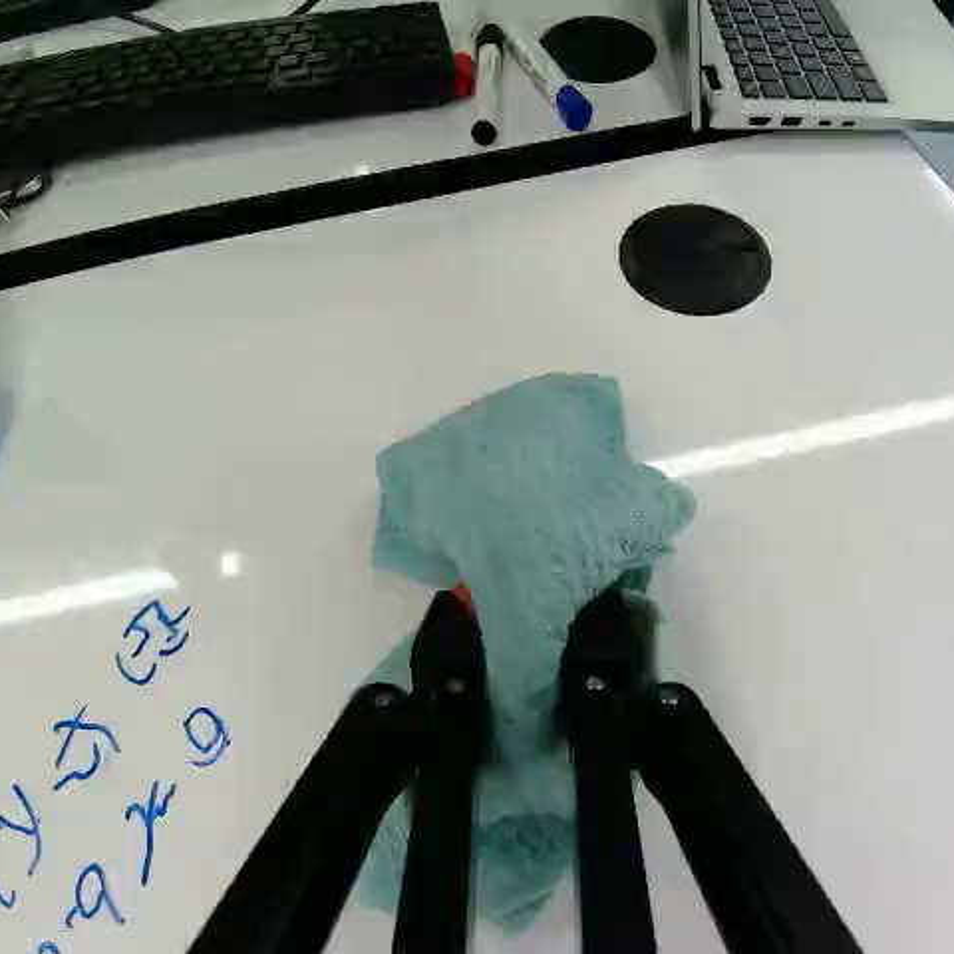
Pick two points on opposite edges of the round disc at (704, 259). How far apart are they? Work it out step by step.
Real size: about 9.2 cm
Edge pixels: (619, 259), (772, 259)
Size in pixels = 772 - 619 = 153 px
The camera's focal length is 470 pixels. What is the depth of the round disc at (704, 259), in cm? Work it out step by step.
Distance = focal length * real size / size in pixels = 470 * 9.2 / 153 = 28.3 cm
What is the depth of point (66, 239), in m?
0.298
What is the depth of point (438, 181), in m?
0.316
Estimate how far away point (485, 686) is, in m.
0.124
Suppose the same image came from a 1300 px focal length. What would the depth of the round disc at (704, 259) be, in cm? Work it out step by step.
Distance = focal length * real size / size in pixels = 1300 * 9.2 / 153 = 78.2 cm
